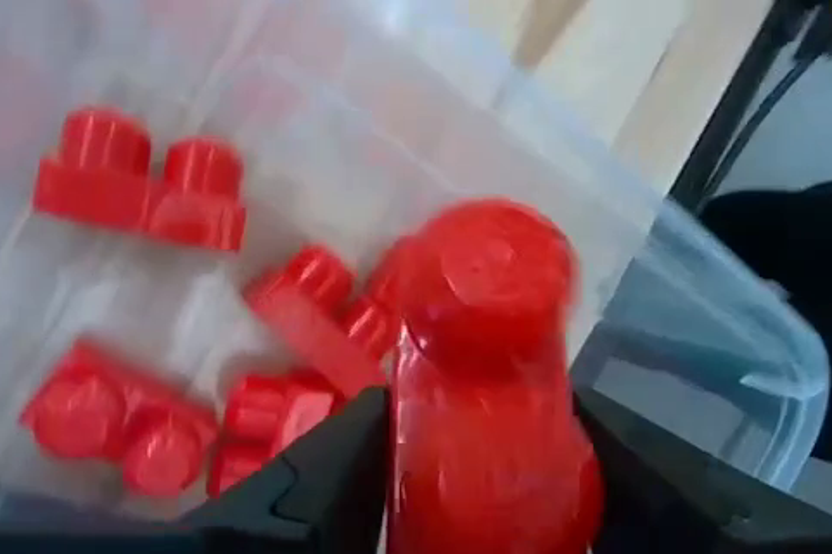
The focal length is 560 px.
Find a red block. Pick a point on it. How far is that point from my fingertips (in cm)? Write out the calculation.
Where the fingertips would meet: at (482, 414), depth ≈ 11.0 cm
Red block: at (488, 407), depth ≈ 8.3 cm
Forward = object depth - fingertip depth = 8.3 - 11.0 = -2.7 cm
Right of the fingertips ≈ -0.2 cm
Down from the fingertips ≈ -0.6 cm
Total distance = sqrt(forward^2 + right^2 + down^2) = sqrt((-2.7)^2 + (-0.2)^2 + (-0.6)^2) = 2.8 cm
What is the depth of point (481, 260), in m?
0.082
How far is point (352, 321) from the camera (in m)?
0.237
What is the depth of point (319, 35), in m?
0.231
